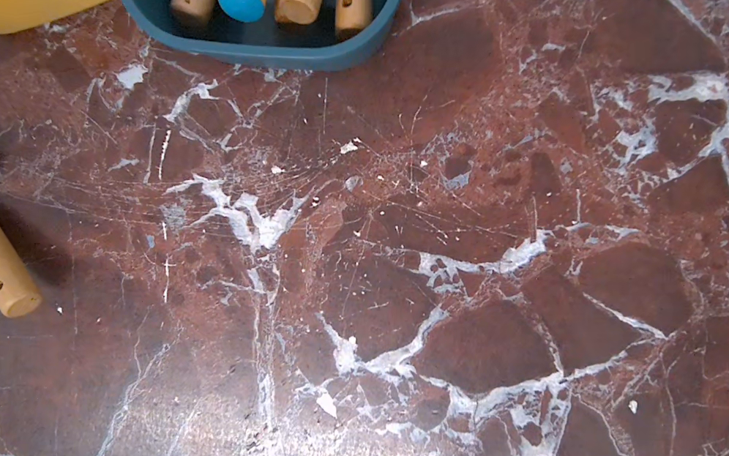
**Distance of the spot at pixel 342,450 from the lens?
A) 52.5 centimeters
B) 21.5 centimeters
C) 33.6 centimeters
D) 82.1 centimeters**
C)

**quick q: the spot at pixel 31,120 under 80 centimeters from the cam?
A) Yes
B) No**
A)

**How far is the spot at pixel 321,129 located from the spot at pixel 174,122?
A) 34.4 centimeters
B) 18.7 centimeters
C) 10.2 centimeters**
C)

